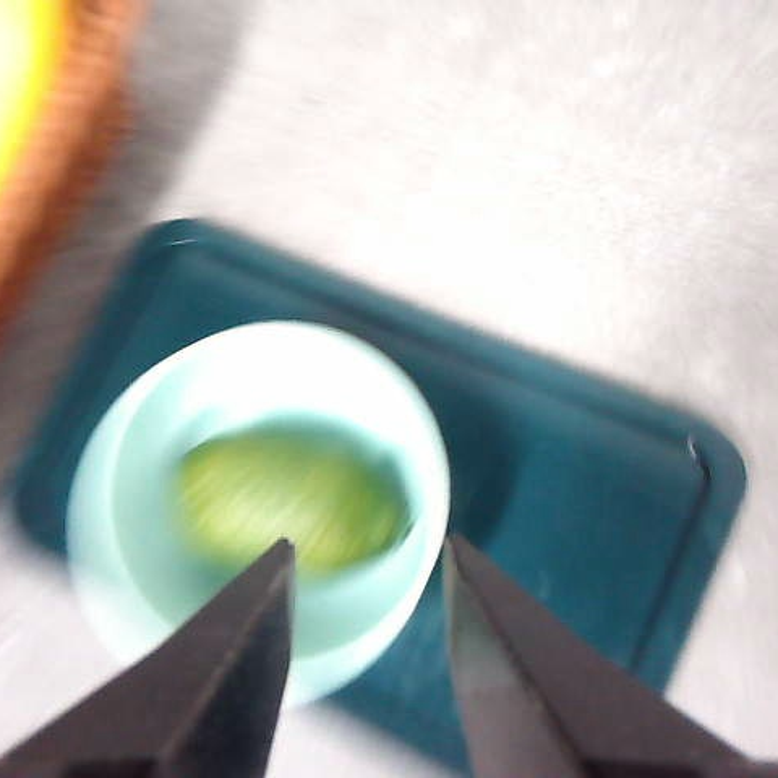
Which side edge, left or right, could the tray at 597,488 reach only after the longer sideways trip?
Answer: Left.
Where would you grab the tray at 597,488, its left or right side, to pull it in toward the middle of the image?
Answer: Left.
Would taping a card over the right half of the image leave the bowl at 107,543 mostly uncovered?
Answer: Yes.
